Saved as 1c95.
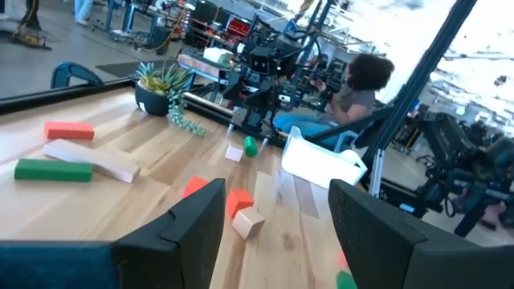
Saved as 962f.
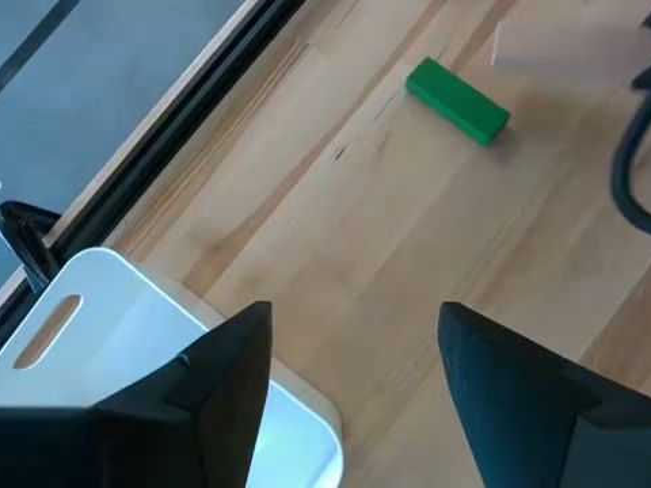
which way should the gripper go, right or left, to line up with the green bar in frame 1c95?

Left

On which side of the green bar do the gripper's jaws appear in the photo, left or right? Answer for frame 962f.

Left

